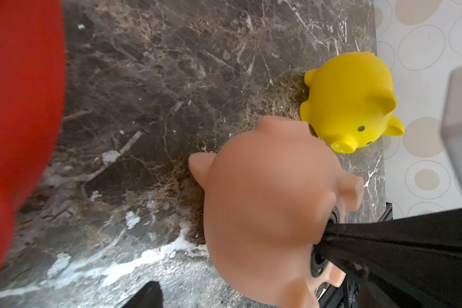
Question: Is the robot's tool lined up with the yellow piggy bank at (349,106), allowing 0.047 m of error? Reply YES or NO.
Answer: NO

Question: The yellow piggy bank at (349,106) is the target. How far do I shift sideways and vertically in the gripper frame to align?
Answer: 0.101 m right, then 0.027 m up

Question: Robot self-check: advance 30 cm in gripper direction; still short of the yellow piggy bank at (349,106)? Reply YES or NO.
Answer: NO

